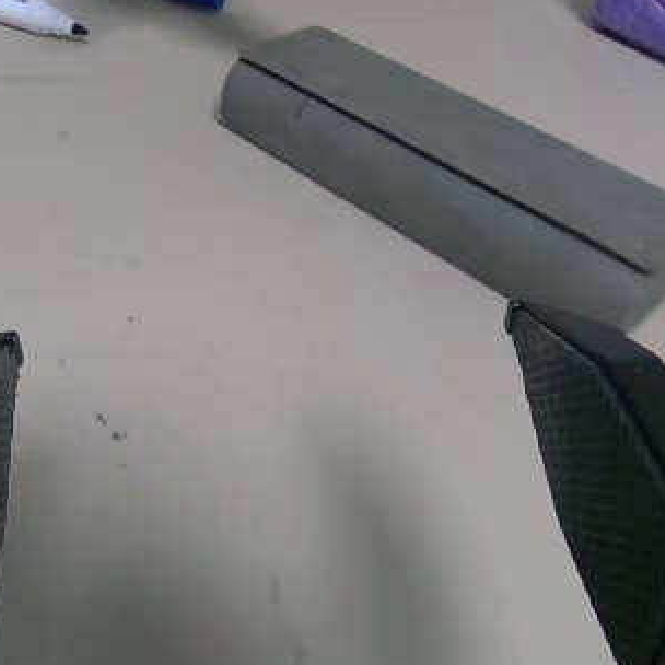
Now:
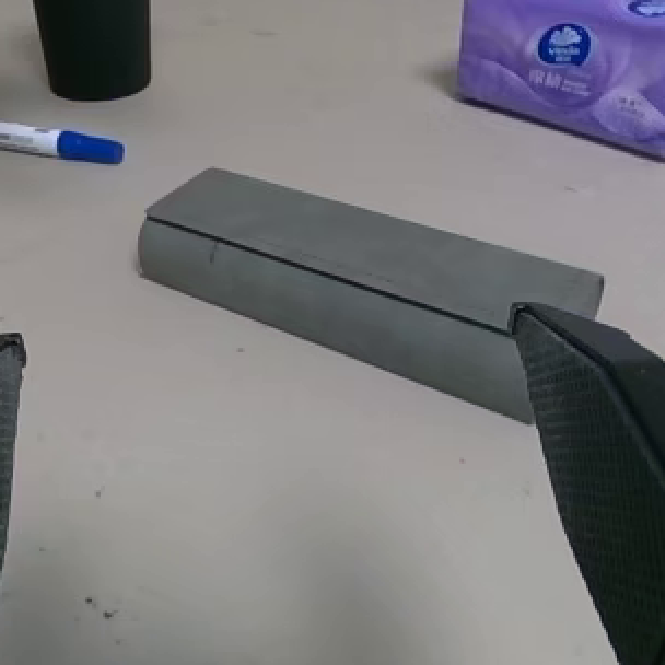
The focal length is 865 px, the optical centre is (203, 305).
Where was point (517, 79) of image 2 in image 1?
[662, 13]
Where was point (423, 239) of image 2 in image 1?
[531, 140]
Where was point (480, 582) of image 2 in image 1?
[515, 494]
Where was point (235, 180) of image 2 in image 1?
[339, 43]
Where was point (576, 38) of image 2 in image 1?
out of view
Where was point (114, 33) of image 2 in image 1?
out of view
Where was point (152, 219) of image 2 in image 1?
[244, 62]
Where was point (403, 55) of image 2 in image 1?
out of view
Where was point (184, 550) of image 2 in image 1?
[209, 392]
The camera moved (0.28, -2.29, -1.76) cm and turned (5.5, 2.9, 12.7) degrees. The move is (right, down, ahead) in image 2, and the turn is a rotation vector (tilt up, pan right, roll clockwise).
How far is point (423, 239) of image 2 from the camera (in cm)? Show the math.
Same point in image 1: (531, 140)
Lens distortion: small
Corrected for the turn = (531, 140) rotated by (-5.5, -2.9, -12.7) degrees = (444, 165)
Shift in y = 165 - 239 = -74 px
Pixels from centre = 165 - 305 = -140 px
Depth = (focal length × move down - pixels from centre × move ahead) / shift = (865 × (-2.29) - (-140) × (-1.76)) / (-74) = (-1980.85 - 246.4) / (-74) = -2227.25 / (-74) = 30.1 cm
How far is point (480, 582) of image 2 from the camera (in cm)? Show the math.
Same point in image 1: (515, 494)
Lens distortion: small
Corrected for the turn = (515, 494) rotated by (-5.5, -2.9, -12.7) degrees = (516, 509)
Shift in y = 509 - 582 = -73 px
Pixels from centre = 509 - 305 = 204 px
Depth = (focal length × move down - pixels from centre × move ahead) / shift = (865 × (-2.29) - 204 × (-1.76)) / (-73) = (-1980.85 - (-359.04)) / (-73) = -1621.81 / (-73) = 22.2 cm
